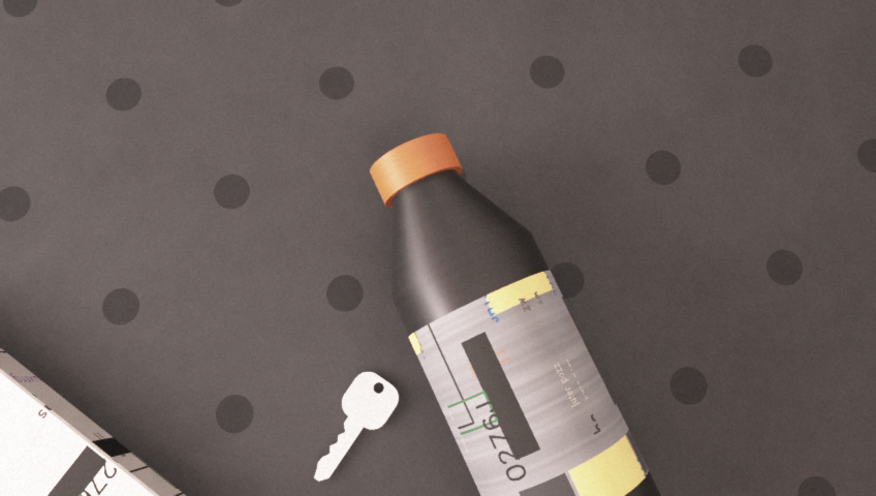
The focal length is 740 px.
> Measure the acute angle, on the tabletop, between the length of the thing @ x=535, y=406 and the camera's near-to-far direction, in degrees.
approx. 28 degrees
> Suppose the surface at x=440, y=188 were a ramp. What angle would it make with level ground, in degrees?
approx. 29 degrees
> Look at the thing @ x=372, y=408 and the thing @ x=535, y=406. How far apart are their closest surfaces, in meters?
approx. 0.02 metres
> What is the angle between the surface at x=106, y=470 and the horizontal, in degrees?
approx. 0 degrees
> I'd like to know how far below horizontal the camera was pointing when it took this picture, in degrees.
approx. 80 degrees
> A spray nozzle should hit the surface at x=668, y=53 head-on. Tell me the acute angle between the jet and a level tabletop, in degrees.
approx. 90 degrees
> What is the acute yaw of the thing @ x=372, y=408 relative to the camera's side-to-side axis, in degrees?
approx. 56 degrees
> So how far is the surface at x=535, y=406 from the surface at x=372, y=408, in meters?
approx. 0.07 metres
